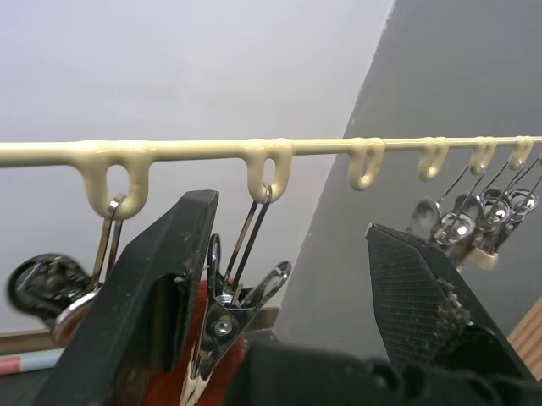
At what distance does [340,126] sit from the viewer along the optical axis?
909 mm

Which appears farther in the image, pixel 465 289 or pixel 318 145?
pixel 318 145

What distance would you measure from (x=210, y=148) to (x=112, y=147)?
0.100 ft

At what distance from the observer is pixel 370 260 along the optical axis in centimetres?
10.4

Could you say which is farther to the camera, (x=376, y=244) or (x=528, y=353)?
(x=528, y=353)

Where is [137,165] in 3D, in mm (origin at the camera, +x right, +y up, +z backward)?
(-41, 12, -99)

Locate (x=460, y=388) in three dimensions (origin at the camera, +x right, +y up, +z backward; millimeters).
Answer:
(29, -29, -50)

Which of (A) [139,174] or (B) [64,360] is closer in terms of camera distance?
(B) [64,360]

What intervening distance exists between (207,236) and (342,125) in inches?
34.85

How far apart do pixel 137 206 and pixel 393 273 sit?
0.266 ft

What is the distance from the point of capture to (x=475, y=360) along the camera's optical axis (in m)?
0.06

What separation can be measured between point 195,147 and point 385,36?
844mm

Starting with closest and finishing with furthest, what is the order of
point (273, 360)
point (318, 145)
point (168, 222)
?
point (273, 360)
point (168, 222)
point (318, 145)

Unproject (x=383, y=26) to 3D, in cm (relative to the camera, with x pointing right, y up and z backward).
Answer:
(29.2, 46.5, -84.9)

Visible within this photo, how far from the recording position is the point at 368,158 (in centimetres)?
14.9

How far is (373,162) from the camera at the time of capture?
0.483ft

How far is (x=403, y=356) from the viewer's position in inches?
2.95

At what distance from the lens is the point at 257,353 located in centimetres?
5.3

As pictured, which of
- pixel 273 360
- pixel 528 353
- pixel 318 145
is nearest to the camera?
pixel 273 360

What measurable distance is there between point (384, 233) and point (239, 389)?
64mm

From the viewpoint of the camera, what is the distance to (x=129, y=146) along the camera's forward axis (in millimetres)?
97

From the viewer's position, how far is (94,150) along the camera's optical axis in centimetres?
9.2

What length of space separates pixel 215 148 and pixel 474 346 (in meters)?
0.09
